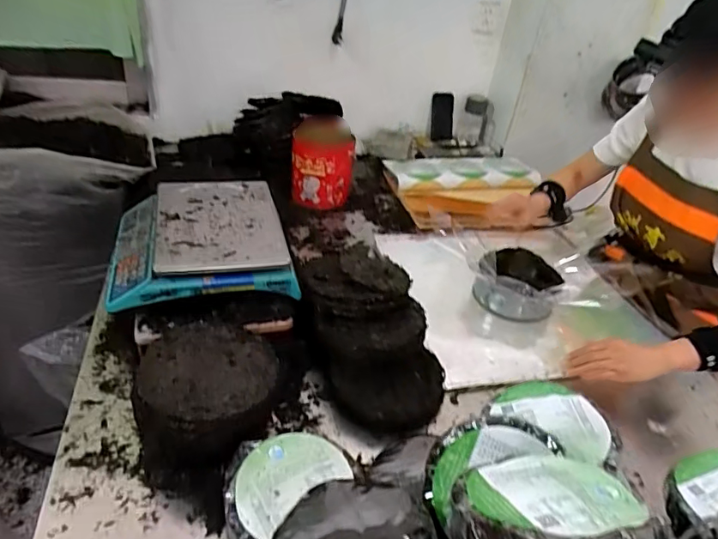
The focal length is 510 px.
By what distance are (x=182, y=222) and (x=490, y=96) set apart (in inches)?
49.72

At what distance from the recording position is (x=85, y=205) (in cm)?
124.2

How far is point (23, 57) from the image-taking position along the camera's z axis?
162.7 centimetres

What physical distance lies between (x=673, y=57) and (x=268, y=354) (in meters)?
0.984

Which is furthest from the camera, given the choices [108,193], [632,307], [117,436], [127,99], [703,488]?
[127,99]

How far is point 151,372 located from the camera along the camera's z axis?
0.721 meters

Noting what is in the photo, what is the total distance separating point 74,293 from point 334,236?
71.3 cm

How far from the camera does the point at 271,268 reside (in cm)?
92.2

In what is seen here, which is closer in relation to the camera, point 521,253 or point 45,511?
point 45,511

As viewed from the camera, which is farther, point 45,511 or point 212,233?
point 212,233

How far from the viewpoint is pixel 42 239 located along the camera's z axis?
4.153 feet

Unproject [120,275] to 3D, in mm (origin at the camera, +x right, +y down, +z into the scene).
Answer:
(-431, 10, 916)

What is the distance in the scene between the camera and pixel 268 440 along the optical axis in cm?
70.6

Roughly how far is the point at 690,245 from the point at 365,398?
82.1 centimetres

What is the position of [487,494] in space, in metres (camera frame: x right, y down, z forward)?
(0.120, 0.211, 0.482)

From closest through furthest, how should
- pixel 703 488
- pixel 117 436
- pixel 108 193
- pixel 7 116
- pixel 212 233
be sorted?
pixel 703 488
pixel 117 436
pixel 212 233
pixel 108 193
pixel 7 116

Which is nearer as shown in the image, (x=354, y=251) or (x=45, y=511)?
(x=45, y=511)

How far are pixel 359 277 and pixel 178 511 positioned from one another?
0.477 metres

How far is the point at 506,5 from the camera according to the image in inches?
74.34

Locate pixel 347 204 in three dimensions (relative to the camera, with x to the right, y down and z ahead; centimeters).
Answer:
(-3.3, -18.8, 148.3)

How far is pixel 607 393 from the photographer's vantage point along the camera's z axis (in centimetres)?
110.3

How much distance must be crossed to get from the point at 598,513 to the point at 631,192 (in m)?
0.941

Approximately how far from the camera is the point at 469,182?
163.3 cm
